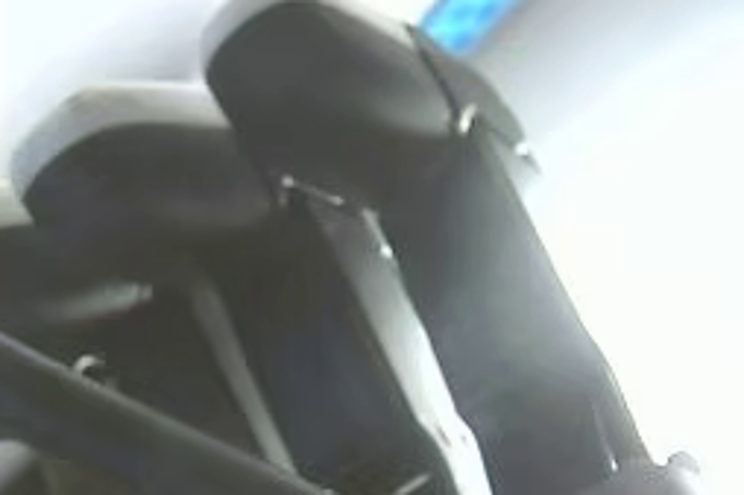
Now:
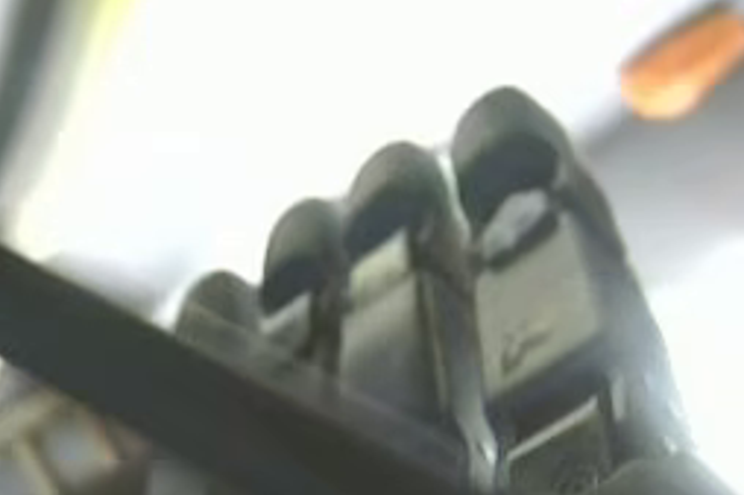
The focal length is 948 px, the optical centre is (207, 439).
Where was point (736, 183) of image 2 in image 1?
out of view
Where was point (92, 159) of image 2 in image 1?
out of view
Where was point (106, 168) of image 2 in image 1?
out of view
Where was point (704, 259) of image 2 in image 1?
out of view
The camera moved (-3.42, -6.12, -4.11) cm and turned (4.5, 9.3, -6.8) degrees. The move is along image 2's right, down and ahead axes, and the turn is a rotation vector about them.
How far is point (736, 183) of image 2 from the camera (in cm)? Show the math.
In image 1: out of view, so can't triangulate
Depth by eye: about 49.6 cm
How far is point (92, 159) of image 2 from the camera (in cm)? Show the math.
In image 1: out of view, so can't triangulate
Depth by eye: about 26.7 cm
